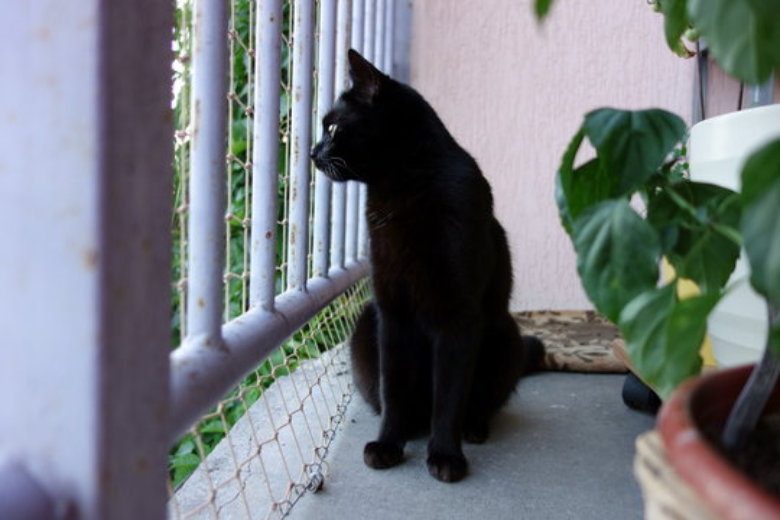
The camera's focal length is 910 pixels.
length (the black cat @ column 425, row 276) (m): 0.43
